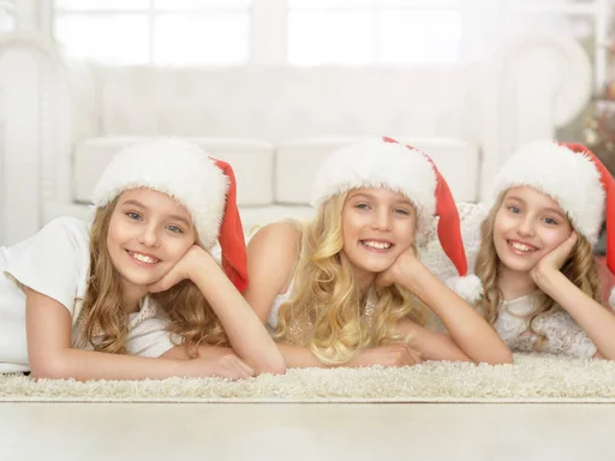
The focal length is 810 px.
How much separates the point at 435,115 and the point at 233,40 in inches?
42.7

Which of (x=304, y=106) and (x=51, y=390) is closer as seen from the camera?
(x=51, y=390)

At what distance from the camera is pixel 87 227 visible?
4.43 ft

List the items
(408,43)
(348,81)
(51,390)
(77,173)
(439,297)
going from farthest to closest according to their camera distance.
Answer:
1. (408,43)
2. (348,81)
3. (77,173)
4. (439,297)
5. (51,390)

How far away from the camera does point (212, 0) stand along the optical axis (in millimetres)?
3495

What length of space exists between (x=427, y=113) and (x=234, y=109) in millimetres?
693

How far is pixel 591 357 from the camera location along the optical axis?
1476 mm

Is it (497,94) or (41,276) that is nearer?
(41,276)

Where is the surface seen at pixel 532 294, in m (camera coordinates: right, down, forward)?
(0.44, 0.13, 1.57)

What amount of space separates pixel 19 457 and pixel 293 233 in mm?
671

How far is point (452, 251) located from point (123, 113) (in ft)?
5.83

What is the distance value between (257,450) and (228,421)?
8 centimetres

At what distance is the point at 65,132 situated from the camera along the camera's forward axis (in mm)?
2495

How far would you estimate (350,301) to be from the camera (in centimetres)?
140

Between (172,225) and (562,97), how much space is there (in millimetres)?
1601

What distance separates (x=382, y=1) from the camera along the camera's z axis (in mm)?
3451

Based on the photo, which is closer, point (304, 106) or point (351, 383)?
point (351, 383)

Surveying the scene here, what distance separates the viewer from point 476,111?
2.65 m

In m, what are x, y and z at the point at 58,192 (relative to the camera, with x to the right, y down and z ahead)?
(-0.76, -0.12, 2.47)

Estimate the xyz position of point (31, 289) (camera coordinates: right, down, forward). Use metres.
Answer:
(-0.41, 0.09, 1.22)

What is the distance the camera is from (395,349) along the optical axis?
1.34 meters

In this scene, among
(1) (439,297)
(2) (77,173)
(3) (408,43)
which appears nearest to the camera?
(1) (439,297)

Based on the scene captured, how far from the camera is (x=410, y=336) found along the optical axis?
4.65ft
